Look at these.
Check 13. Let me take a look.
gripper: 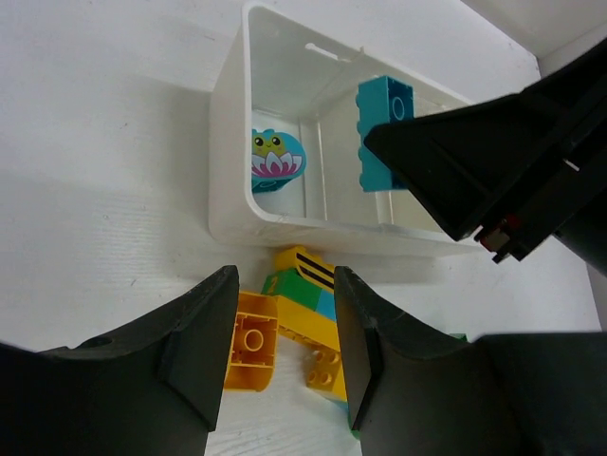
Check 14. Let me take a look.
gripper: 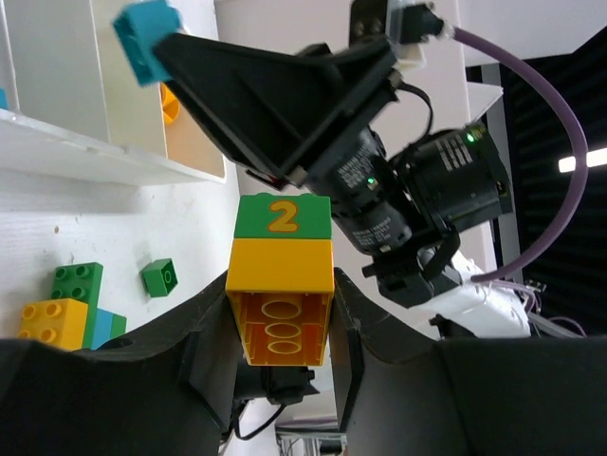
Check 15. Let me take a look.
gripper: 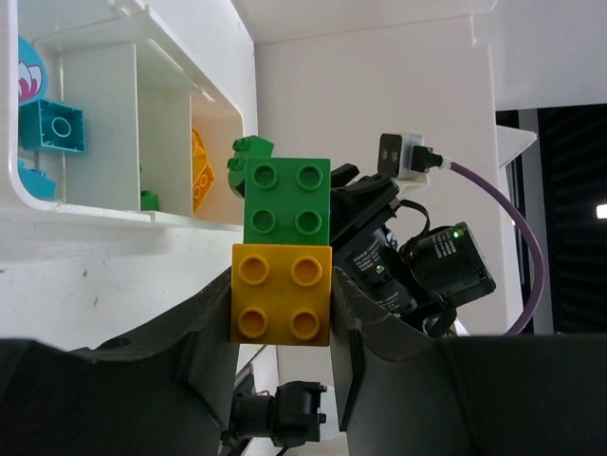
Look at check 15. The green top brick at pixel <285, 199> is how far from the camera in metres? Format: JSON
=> {"estimate_m": 0.137}
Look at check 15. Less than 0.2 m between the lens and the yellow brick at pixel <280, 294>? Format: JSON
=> {"estimate": true}
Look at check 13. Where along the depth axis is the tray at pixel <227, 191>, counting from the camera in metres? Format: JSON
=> {"estimate_m": 0.224}
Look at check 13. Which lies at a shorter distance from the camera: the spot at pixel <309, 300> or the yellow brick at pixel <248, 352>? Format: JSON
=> {"estimate": "yellow brick at pixel <248, 352>"}
